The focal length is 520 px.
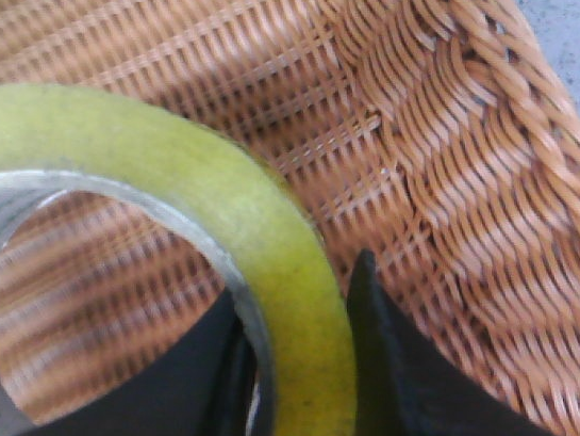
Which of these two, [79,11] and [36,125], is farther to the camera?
[79,11]

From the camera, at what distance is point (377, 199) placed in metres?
0.193

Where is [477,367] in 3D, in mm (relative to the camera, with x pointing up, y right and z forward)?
(-52, 66, 183)

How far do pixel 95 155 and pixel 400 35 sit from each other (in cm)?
11.5

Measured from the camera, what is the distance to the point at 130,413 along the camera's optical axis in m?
0.069

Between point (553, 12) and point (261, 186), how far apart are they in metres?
0.170

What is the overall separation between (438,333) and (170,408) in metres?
0.137

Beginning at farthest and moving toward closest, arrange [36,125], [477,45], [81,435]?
1. [477,45]
2. [36,125]
3. [81,435]

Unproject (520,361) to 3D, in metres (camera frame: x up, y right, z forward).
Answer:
(-0.048, 0.077, 0.174)

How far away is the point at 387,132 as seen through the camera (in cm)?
19.0

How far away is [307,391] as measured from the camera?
100 millimetres

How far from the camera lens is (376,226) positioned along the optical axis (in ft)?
0.632

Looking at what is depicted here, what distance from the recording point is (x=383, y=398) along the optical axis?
0.270 ft

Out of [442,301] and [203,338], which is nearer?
[203,338]

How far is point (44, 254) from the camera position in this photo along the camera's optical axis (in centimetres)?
21.1

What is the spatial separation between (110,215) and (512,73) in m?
0.153

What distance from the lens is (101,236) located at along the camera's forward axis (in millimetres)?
208

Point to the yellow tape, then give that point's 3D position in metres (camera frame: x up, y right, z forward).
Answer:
[288,277], at (-0.011, 0.000, 0.097)
